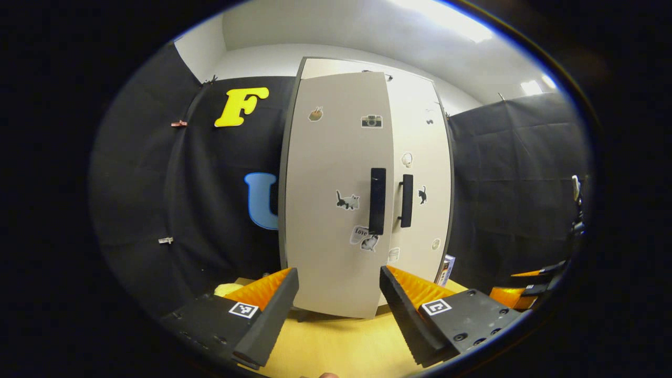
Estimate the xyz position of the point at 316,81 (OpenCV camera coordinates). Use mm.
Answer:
(-55, -354, 380)

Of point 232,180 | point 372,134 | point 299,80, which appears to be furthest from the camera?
point 232,180

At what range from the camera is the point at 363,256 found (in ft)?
1.119

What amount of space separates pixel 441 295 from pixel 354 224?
274 millimetres

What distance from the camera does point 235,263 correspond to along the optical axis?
659 millimetres

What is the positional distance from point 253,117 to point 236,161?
0.281m

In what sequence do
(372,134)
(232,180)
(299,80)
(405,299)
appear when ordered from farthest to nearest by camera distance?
(232,180) > (299,80) > (372,134) > (405,299)

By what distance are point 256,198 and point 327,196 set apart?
18.89 inches

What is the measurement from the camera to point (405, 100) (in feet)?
1.384

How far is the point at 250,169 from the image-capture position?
2.305 feet

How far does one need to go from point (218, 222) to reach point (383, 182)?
0.766 m

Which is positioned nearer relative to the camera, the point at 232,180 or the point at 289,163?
the point at 289,163

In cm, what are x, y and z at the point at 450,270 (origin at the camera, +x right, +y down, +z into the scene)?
(47.4, 37.6, 49.8)

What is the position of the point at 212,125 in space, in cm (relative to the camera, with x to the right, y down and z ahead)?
(-67.5, -40.9, 67.3)

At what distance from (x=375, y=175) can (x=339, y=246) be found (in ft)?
0.628

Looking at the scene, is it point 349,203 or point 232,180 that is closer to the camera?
point 349,203

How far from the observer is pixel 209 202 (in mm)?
653

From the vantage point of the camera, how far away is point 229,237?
2.177ft

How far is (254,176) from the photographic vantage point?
70.4 centimetres

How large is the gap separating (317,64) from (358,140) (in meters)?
0.409

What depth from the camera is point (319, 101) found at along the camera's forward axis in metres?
0.374

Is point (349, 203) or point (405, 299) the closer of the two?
point (405, 299)

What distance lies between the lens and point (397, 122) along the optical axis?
41.2 centimetres
